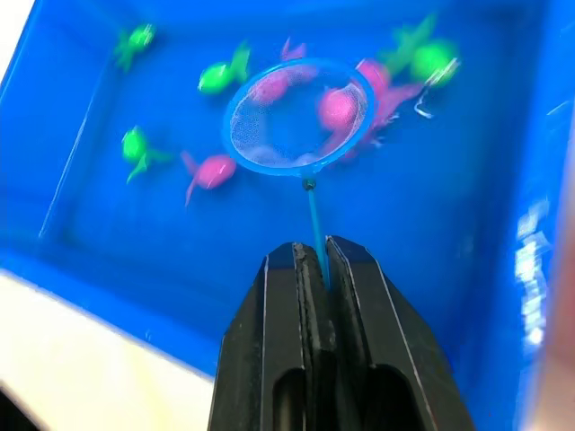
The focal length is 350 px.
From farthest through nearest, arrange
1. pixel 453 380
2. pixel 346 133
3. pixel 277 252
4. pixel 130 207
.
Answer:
pixel 130 207 → pixel 346 133 → pixel 277 252 → pixel 453 380

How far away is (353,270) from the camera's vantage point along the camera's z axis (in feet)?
0.238

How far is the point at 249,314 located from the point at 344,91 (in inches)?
4.96

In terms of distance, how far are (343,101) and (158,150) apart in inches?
4.89

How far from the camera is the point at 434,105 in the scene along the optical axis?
0.159 m

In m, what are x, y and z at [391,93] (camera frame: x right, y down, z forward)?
(0.049, -0.057, 0.167)

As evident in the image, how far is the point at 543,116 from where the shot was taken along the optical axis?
9.5 cm

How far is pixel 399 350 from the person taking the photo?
0.058m

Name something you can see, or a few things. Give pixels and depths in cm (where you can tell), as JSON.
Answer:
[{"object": "net", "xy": [298, 116]}, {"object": "pink fish", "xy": [337, 109], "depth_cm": 16.8}]

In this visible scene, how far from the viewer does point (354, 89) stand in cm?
15.4

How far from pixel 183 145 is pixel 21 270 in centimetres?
10.6

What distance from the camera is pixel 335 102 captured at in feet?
0.558

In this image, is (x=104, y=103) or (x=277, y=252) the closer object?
(x=277, y=252)

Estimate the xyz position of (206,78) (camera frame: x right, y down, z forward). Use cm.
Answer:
(-4.9, -8.1, 21.0)

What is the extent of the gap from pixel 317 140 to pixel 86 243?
168 mm

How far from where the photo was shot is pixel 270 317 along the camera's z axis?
0.208 feet

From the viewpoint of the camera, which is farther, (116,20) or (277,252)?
(116,20)

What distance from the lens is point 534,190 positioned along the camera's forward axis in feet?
0.293
